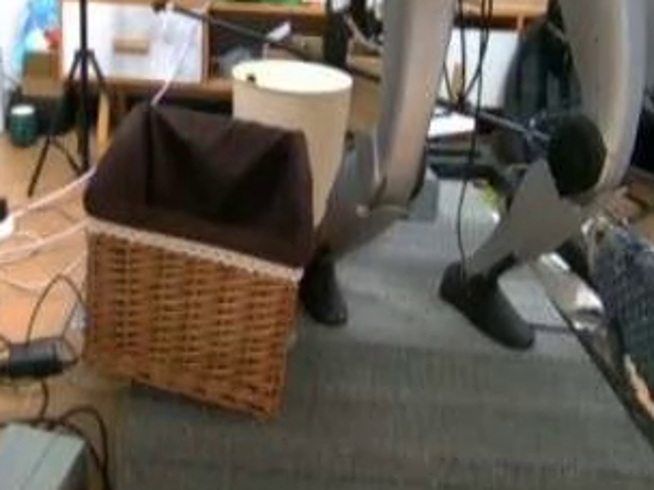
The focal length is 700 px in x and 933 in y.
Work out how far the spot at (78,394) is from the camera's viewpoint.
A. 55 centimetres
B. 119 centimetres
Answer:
B. 119 centimetres
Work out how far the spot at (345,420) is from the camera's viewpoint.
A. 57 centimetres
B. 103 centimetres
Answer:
B. 103 centimetres
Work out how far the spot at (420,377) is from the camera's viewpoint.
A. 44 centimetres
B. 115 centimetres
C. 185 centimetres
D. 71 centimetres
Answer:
B. 115 centimetres
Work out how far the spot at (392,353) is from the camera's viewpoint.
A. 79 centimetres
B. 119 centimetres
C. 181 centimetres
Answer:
B. 119 centimetres
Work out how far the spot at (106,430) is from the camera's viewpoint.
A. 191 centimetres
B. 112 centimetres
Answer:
B. 112 centimetres
